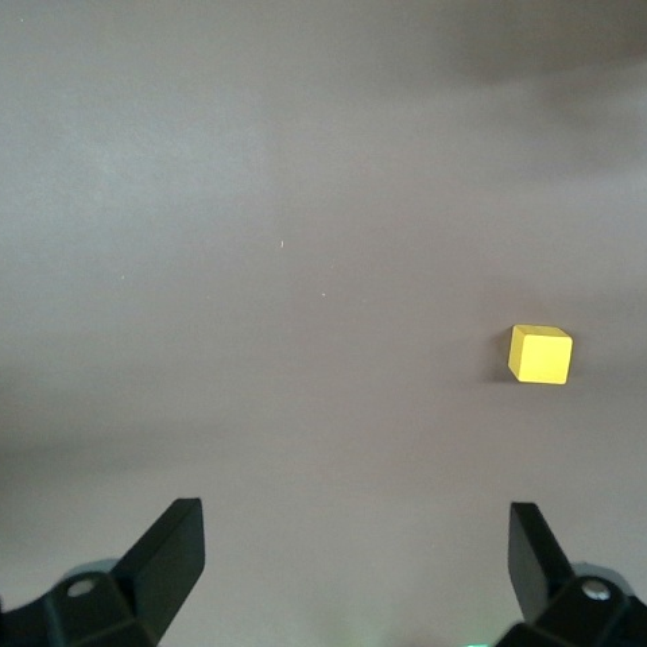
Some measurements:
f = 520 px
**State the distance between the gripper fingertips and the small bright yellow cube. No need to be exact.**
My estimate: 38 centimetres.

